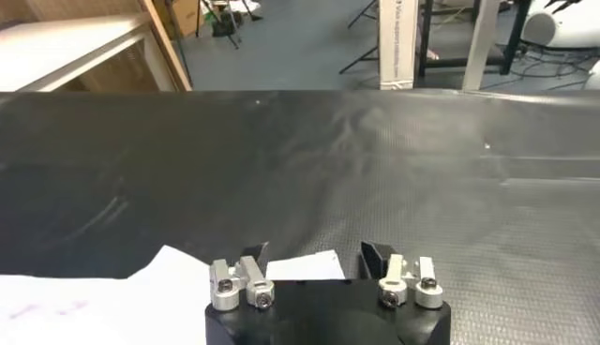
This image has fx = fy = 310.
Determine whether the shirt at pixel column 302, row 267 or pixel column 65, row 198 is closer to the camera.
The shirt at pixel column 302, row 267, by the look of it.
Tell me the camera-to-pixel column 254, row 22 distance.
Looks like 143.0 inches.
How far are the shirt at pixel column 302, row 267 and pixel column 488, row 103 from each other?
Around 11.4 inches.
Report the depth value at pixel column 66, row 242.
The depth is 11.5 inches.
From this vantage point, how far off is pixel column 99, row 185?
Roughly 13.8 inches from the viewpoint.
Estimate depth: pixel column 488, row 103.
I'd estimate 13.9 inches.
